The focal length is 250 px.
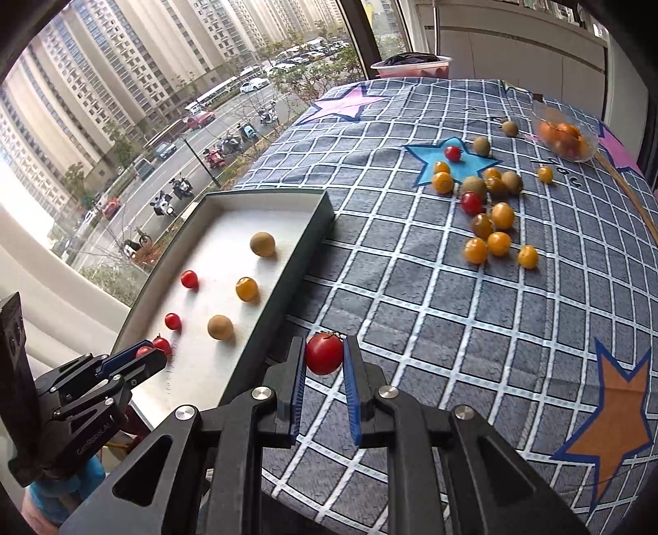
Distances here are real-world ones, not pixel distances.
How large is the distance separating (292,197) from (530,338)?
10.74 inches

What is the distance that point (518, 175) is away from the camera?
0.19m

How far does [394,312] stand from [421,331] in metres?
0.03

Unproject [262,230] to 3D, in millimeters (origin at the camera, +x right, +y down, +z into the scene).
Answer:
(-71, -61, 294)

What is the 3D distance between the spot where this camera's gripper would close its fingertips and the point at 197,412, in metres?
0.07

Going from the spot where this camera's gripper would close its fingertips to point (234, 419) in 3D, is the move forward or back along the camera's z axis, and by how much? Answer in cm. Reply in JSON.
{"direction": "back", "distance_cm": 6.3}

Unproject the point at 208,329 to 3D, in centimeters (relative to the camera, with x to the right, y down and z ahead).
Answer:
(-10.7, 4.5, 21.7)

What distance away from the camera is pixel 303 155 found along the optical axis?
371 mm

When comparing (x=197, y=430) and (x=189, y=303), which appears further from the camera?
(x=189, y=303)

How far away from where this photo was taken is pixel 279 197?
0.28m

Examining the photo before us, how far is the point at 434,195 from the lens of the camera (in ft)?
0.79

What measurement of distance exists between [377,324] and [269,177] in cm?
28.7

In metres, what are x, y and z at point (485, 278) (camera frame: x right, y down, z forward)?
(0.134, -0.002, 0.178)

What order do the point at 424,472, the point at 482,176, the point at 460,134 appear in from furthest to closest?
the point at 460,134 → the point at 482,176 → the point at 424,472

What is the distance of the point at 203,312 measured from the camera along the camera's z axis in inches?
10.05

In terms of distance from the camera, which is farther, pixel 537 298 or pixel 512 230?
pixel 512 230

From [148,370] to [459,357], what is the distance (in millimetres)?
231

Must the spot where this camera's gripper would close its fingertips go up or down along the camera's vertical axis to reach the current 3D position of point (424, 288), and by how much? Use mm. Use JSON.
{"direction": "up", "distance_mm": 31}

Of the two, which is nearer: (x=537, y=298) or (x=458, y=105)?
(x=537, y=298)

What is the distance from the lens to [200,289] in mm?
278

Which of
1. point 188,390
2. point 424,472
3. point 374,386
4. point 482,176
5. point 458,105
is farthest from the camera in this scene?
point 458,105

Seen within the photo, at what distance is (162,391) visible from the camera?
220mm

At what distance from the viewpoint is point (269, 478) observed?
0.486 feet

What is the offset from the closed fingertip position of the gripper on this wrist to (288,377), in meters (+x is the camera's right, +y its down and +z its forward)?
(-0.014, -0.001, -0.040)

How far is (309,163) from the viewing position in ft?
1.14

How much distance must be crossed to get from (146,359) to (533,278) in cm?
31.9

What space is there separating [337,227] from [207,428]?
0.23 metres
